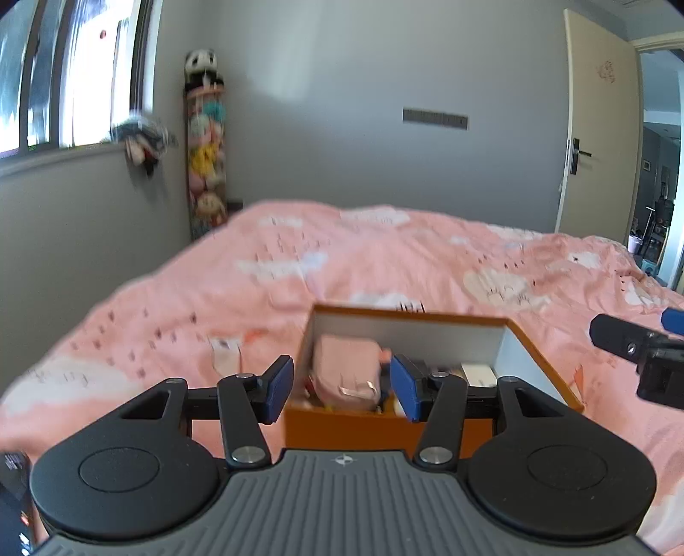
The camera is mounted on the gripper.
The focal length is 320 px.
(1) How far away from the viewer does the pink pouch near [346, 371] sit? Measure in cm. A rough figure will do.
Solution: Approximately 38cm.
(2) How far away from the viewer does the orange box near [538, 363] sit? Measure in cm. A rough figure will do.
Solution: The depth is 34cm.
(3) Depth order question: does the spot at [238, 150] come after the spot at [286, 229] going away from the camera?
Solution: Yep.
